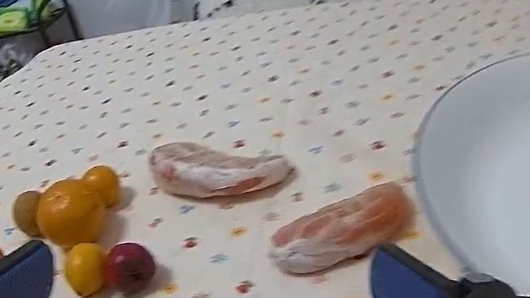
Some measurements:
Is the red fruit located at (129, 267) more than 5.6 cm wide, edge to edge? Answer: no
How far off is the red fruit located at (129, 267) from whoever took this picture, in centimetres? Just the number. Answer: 24.6
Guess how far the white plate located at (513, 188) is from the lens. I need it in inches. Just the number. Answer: 9.3
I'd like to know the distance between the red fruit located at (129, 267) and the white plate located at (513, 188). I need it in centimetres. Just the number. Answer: 19.6
